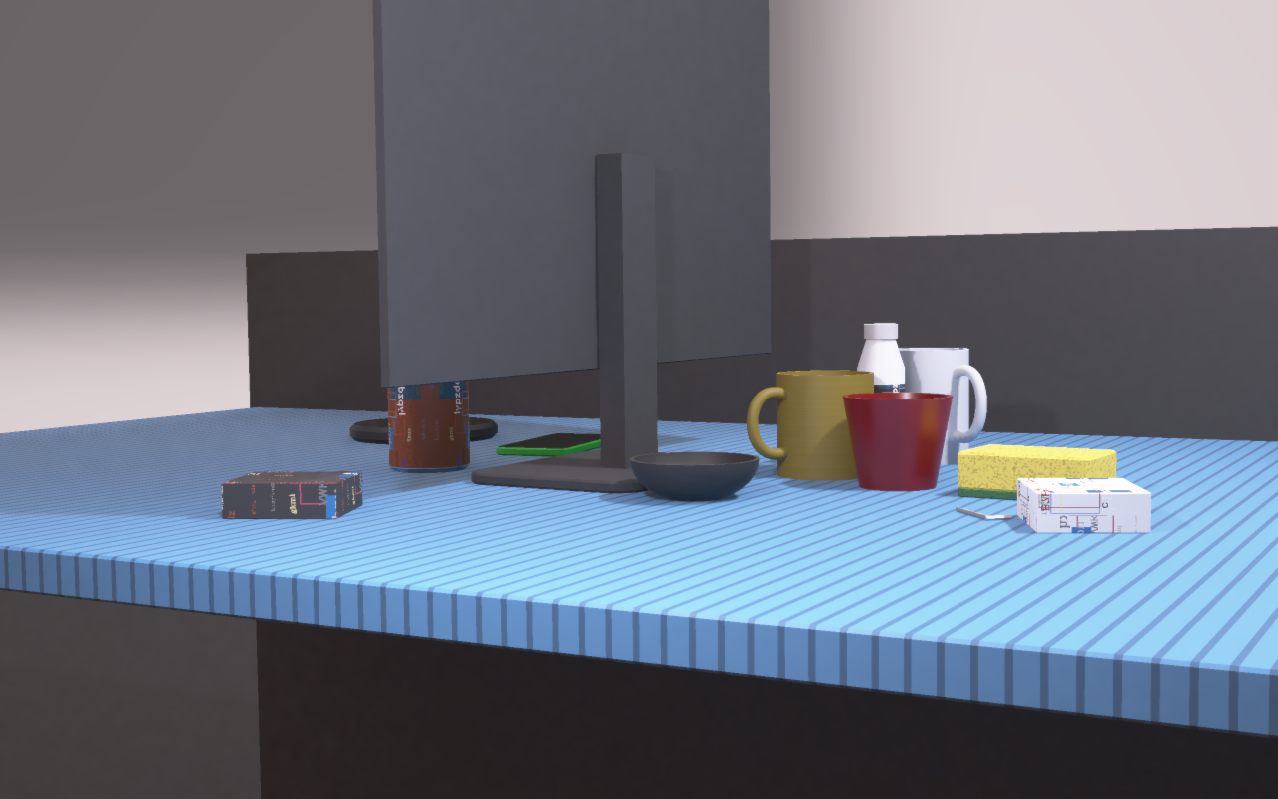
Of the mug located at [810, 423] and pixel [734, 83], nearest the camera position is the mug located at [810, 423].
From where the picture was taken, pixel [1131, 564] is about 0.96 m away.
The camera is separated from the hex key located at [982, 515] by 1.15 m.
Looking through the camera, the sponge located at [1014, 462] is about 1.25 m away.
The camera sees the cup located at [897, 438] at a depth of 1.30 m.
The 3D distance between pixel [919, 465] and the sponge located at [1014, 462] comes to 0.09 m.
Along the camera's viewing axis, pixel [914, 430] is 1.30 m out.
